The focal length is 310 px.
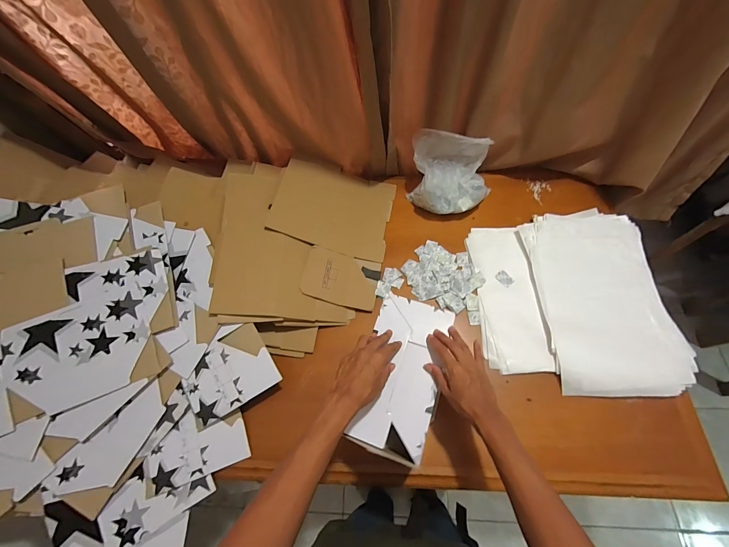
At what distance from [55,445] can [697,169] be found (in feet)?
5.166

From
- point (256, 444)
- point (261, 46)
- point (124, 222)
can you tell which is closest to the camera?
point (261, 46)

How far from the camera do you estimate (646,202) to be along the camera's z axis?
2.966ft

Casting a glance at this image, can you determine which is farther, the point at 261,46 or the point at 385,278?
the point at 385,278

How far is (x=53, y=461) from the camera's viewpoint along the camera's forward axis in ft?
2.009

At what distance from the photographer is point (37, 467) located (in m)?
0.607

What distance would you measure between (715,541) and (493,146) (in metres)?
1.607

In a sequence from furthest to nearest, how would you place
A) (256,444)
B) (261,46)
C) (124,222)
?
(124,222)
(256,444)
(261,46)

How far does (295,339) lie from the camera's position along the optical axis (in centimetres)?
73.2

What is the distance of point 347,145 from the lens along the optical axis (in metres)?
0.850

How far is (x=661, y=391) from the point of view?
24.65 inches

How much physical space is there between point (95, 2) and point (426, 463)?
3.545ft

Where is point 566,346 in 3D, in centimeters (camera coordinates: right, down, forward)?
(42.9, 15.5, 66.4)

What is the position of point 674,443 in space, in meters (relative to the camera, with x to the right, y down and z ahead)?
(0.596, 0.327, 0.601)

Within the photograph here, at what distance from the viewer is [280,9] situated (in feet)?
1.816

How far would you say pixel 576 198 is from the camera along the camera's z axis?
85.5cm

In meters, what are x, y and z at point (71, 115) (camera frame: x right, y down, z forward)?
(-0.784, -0.424, 0.835)

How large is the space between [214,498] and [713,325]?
1.948 meters

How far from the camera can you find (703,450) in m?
0.593

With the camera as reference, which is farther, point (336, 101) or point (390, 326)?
point (336, 101)

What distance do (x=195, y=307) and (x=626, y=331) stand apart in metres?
0.941

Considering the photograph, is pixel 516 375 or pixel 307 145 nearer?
pixel 516 375

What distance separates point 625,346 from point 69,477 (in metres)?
1.152
